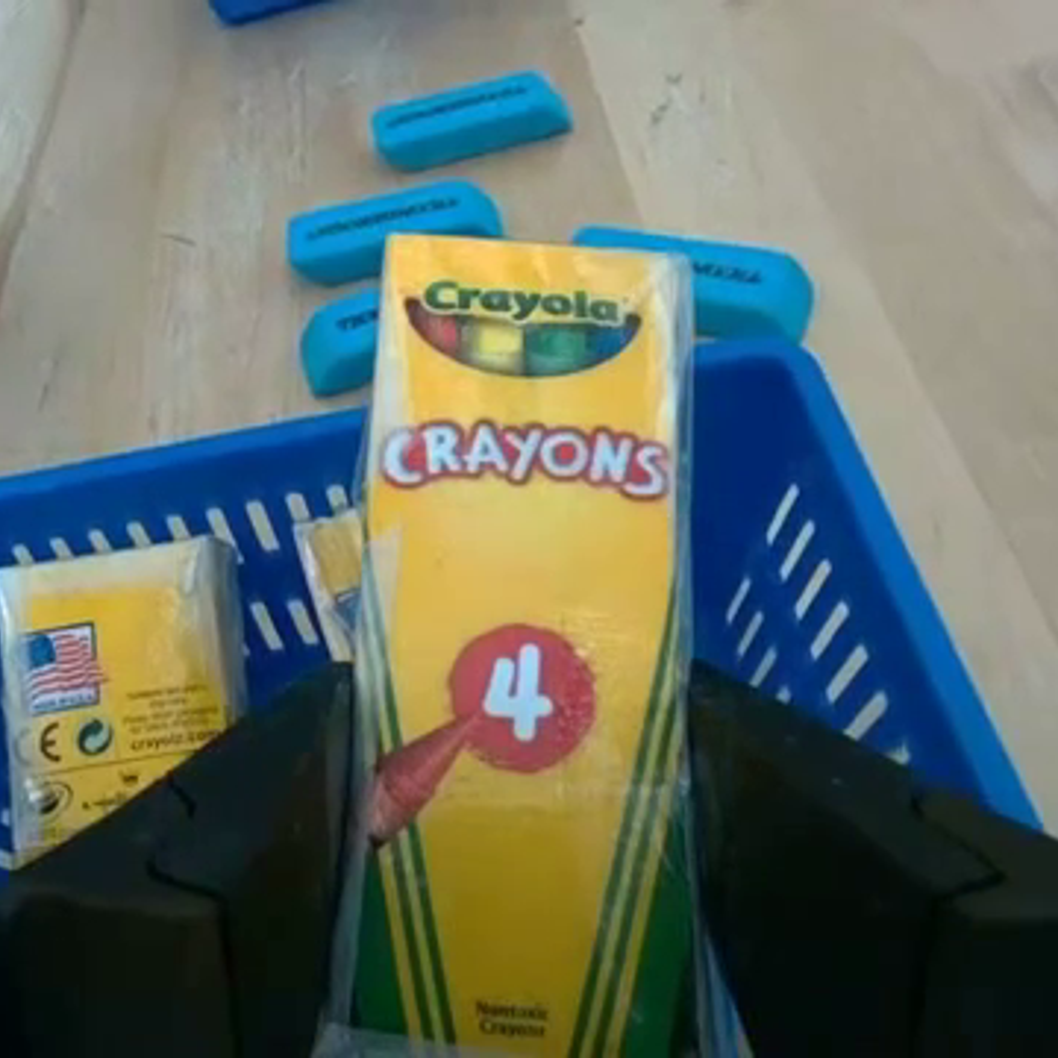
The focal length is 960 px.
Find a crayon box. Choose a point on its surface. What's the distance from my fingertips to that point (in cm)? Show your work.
Where the fingertips would meet: at (505, 696), depth ≈ 10.9 cm
Crayon box: at (524, 621), depth ≈ 9.7 cm
Forward = object depth − fingertip depth = 9.7 − 10.9 = -1.2 cm
Right of the fingertips ≈ 0.1 cm
Down from the fingertips ≈ -1.0 cm
Distance = √(forward² + right² + down²) = √((-1.2)² + 0.1² + (-1.0)²) = 1.6 cm
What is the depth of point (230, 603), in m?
0.152
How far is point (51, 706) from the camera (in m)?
0.144
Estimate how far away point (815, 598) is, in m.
0.133
